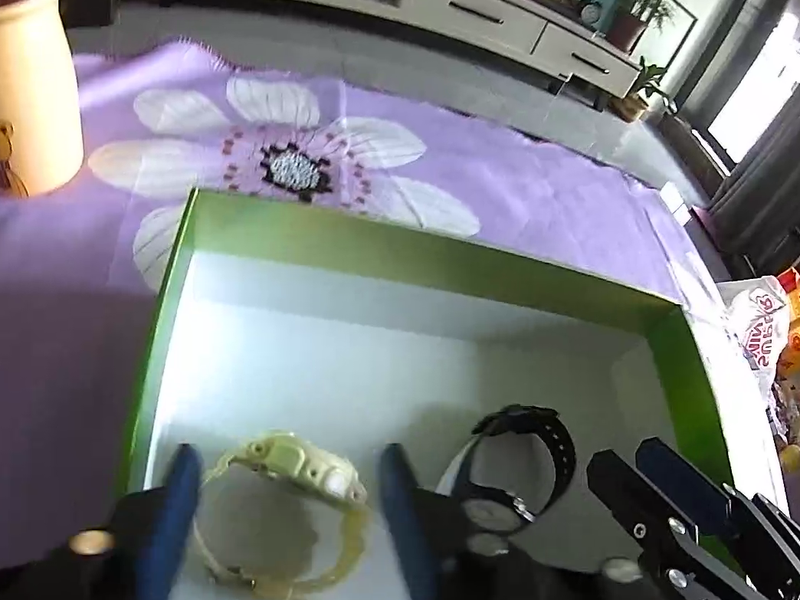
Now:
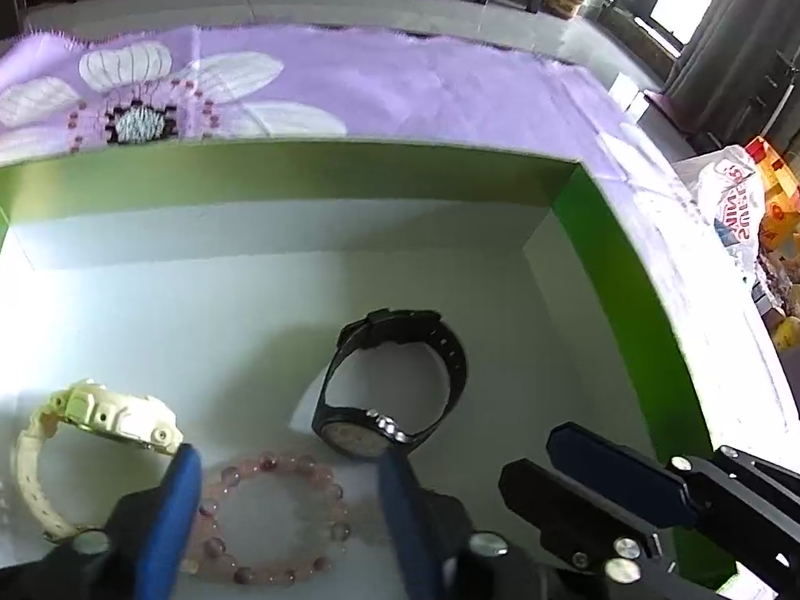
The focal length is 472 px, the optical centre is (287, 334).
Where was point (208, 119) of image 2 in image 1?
[360, 183]
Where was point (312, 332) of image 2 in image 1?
[450, 413]
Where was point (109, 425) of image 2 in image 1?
[318, 482]
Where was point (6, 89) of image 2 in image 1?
[146, 90]
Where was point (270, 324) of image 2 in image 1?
[419, 400]
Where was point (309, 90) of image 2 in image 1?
[448, 176]
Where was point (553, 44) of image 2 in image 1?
[611, 145]
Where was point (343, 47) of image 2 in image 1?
[472, 137]
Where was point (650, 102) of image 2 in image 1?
[693, 216]
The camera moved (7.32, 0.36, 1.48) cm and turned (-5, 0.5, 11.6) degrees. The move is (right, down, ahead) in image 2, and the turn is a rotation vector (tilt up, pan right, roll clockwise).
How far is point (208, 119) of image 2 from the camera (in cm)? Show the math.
In image 1: (360, 183)
Lens distortion: too large to triangulate
Depth by eye ≈ 28.0 cm
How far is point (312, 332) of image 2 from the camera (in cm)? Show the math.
In image 1: (450, 413)
Lens distortion: too large to triangulate
Depth by eye ≈ 21.1 cm
